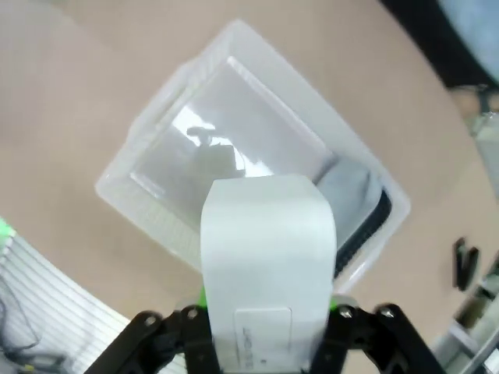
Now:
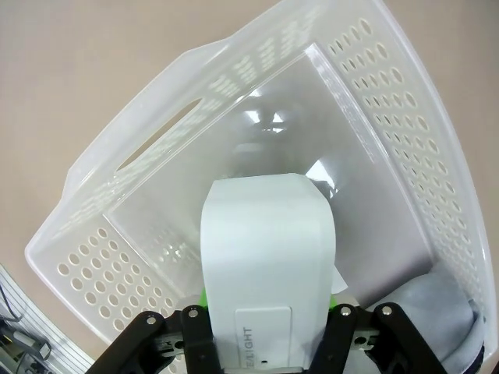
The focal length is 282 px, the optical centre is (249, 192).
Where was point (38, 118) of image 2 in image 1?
[72, 128]
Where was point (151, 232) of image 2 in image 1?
[160, 181]
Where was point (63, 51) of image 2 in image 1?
[86, 83]
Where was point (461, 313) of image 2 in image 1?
[358, 177]
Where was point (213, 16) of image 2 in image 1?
[176, 53]
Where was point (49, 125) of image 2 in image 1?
[81, 130]
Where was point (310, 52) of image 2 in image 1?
[230, 62]
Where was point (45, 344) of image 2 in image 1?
[65, 359]
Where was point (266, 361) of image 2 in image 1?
moved
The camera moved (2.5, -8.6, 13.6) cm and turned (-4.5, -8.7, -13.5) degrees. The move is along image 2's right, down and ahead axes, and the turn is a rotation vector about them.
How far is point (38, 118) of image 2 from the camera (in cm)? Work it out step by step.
Same point in image 1: (72, 128)
Lens distortion: too large to triangulate
Estimated depth ≈ 17.6 cm
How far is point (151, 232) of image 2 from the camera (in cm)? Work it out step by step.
Same point in image 1: (160, 181)
Lens distortion: too large to triangulate
Estimated depth ≈ 19.8 cm
